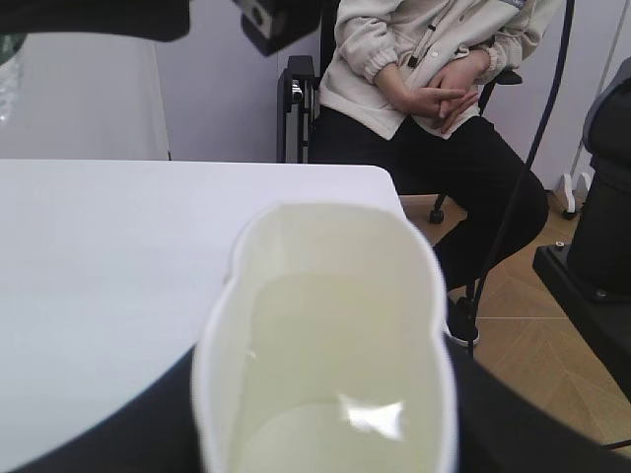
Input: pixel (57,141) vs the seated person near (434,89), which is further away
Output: The seated person near (434,89).
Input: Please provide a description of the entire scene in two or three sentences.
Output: A person in a cream jacket and black trousers is seated with hands clasped beyond a white table. A large, blurred, pale object fills the lower foreground, and dark blurred shapes appear at the top left. A black cable hangs at the right, near a dark piece of equipment.
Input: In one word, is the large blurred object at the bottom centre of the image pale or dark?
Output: Pale
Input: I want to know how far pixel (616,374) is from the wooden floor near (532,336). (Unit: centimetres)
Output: Around 107.3 cm.
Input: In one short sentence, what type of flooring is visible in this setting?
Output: The flooring is brown and appears to be wooden.
